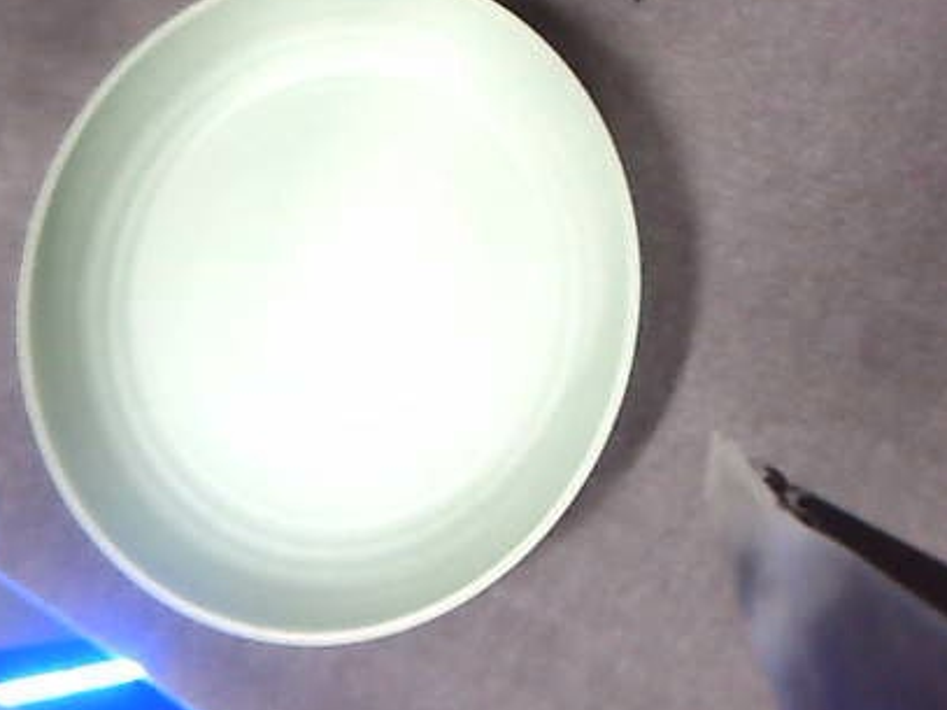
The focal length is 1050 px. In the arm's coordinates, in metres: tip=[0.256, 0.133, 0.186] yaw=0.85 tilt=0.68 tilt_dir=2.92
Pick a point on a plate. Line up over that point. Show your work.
Plate: at (331, 294)
Spot straight below the gripper: (566, 497)
Gap right in the picture: about -0.074 m
Gap up in the picture: about 0.061 m
Picture right, in the arm's axes = (cos(yaw), sin(yaw)) = (cos(0.85), sin(0.85)) = (0.660, 0.751)
Picture up, in the arm's axes = (-sin(yaw), cos(yaw)) = (-0.751, 0.660)
Move = gap right * picture right + gap up * picture up = -0.074 * (0.660, 0.751) + 0.061 * (-0.751, 0.660) = (-0.095, -0.015) m
Goal = tip + move = (0.256, 0.133) + (-0.095, -0.015) = (0.161, 0.118) m
Length of the move = sqrt((-0.095)^2 + (-0.015)^2) = 0.096 m
Lined up already (within 0.02 m)? 0.096 >= 0.02, so no
